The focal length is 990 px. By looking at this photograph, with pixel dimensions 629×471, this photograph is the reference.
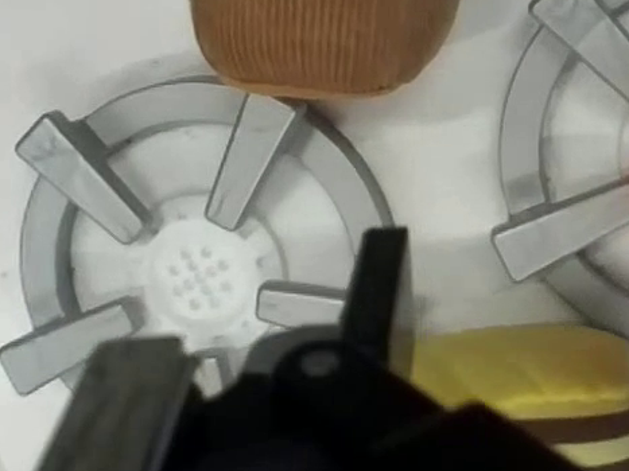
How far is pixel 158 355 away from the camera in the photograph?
0.12m

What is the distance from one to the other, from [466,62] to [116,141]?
11.9cm

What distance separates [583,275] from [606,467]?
61mm

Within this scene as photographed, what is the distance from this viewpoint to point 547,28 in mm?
285

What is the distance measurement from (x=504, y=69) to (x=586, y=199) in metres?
0.05

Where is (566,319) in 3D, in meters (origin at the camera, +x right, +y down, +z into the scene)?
(0.084, 0.029, 0.326)

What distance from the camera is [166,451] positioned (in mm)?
105

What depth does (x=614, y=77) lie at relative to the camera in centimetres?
28.3

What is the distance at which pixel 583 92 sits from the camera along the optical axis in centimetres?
30.3

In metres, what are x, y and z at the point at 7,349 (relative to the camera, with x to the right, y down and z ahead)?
(-0.099, 0.037, 0.357)

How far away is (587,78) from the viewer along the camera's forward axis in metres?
0.30

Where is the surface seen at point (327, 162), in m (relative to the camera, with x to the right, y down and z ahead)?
(0.005, -0.024, 0.325)

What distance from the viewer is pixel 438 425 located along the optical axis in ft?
0.32

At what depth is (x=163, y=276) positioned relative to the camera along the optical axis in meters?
0.35

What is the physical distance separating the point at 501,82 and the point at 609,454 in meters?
0.12

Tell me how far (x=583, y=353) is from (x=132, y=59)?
0.18 m

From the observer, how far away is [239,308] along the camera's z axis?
342 millimetres

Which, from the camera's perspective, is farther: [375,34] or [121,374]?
[375,34]

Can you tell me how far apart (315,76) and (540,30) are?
0.264 feet
